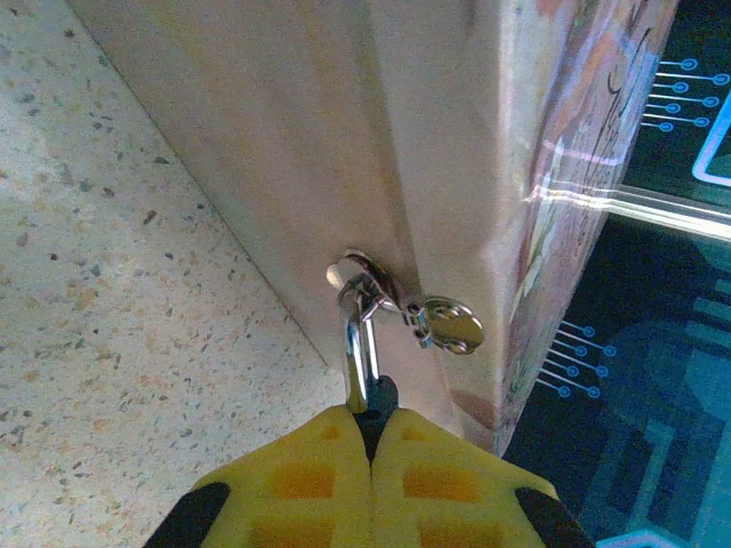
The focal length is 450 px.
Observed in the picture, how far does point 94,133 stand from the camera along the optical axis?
0.308ft

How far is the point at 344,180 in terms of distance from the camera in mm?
74

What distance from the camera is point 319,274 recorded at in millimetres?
118

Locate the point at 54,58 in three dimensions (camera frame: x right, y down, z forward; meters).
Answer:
(-0.059, -0.041, 0.084)

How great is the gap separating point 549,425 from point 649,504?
15.8 centimetres

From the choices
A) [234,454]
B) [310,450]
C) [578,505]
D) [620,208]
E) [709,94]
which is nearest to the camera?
[310,450]

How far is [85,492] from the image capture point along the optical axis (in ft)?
0.40

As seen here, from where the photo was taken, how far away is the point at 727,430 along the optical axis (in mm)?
624

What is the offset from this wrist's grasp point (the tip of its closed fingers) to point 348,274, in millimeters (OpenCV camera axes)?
(-5, -34, 2)

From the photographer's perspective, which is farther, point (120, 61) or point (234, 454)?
point (234, 454)

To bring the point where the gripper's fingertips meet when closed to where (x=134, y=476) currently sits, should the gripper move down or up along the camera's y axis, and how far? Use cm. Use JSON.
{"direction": "down", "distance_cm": 2.8}

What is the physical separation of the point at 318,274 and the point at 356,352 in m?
0.04

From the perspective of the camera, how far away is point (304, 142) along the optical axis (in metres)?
0.07

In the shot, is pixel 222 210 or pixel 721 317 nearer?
pixel 222 210

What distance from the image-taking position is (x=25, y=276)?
0.302 feet

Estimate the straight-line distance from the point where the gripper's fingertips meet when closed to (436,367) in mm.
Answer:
36

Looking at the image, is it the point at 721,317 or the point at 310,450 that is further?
the point at 721,317

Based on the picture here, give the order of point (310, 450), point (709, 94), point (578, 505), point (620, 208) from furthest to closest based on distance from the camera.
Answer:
1. point (620, 208)
2. point (578, 505)
3. point (709, 94)
4. point (310, 450)

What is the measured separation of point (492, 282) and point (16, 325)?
0.322 feet

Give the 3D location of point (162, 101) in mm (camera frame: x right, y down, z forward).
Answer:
(-42, -36, 92)

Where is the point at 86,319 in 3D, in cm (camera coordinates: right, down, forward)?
(-6.7, 1.1, 10.6)

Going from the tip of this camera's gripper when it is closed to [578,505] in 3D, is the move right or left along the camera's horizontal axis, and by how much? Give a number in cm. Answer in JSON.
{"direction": "right", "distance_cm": 31.0}

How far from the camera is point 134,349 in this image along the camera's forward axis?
12.0 centimetres

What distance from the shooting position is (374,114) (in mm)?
57

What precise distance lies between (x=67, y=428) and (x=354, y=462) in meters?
0.09

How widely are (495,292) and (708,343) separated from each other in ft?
2.60

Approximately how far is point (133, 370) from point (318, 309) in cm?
5.7
